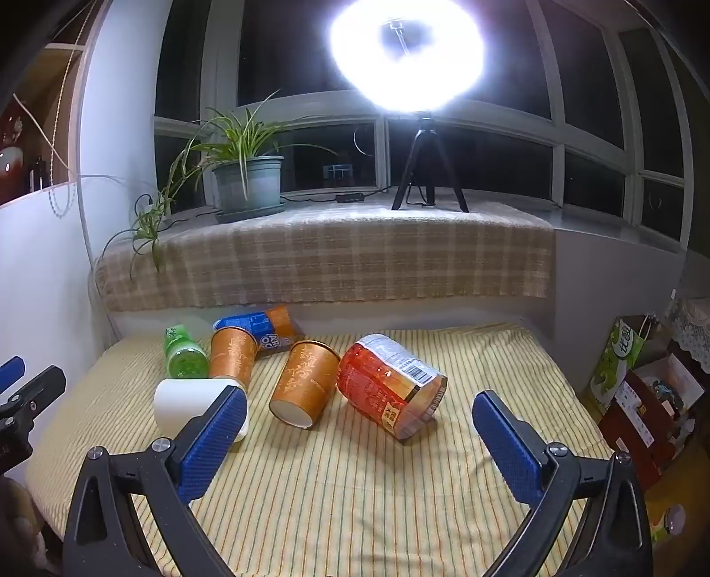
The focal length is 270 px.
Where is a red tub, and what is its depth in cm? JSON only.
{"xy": [390, 384], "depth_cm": 25.1}
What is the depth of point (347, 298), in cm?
43.9
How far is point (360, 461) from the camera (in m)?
0.247
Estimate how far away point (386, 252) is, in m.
0.403
